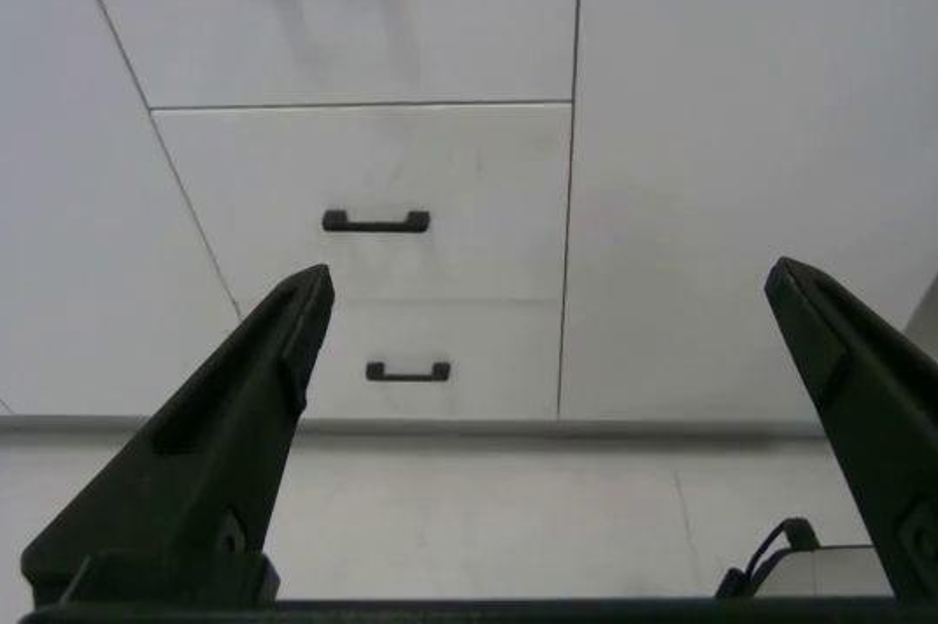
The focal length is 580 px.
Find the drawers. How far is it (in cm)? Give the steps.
Pixel: (376, 202)
Edges: (197, 210), (565, 203)
Size in pixels = sqrt((565 - 197)^2 + (210 - 203)^2) = 368 px
True size: about 36.3 cm
Distance from the camera = focal length * true size / size in pixels = 580 * 36.3 / 368 = 57.2 cm
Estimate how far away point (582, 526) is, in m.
0.761
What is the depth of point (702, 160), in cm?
52.1
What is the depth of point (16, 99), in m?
0.507
